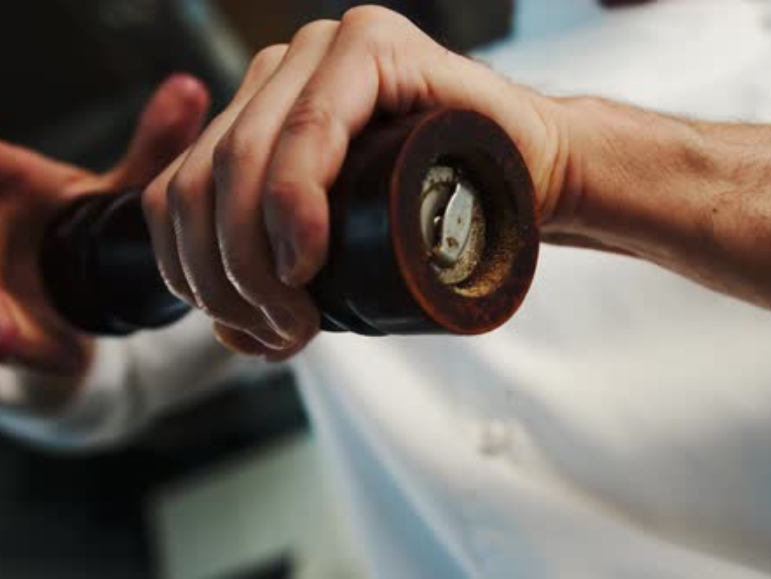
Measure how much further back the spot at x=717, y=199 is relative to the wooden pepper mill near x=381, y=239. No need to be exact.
4 in

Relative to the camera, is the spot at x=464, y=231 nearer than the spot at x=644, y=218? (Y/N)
Y

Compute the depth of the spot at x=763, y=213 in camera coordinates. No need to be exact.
16 in

